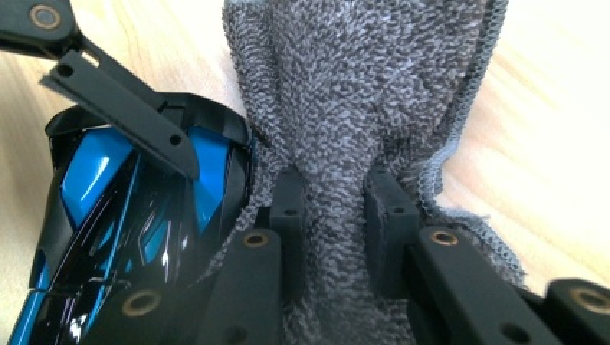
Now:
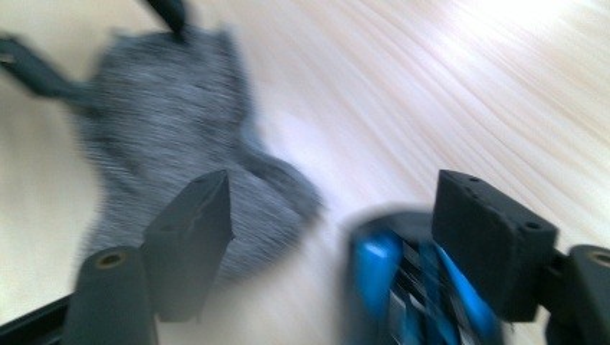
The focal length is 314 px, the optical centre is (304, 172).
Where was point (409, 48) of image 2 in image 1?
out of view
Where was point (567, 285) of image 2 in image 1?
on the gripper
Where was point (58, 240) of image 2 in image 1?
out of view
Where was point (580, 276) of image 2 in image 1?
on the gripper
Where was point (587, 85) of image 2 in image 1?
out of view
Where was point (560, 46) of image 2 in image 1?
out of view
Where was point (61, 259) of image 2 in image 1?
out of view
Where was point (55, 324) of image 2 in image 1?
on the gripper
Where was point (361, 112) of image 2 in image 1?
[170, 14]
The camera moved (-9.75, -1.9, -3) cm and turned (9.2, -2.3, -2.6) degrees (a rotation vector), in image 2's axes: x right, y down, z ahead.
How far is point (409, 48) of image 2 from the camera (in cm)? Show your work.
Same point in image 1: out of view, so can't triangulate
Depth ≈ 23.3 cm
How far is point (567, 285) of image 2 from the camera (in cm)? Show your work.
Same point in image 1: it moves with the camera, so can't triangulate
Depth ≈ 5.7 cm
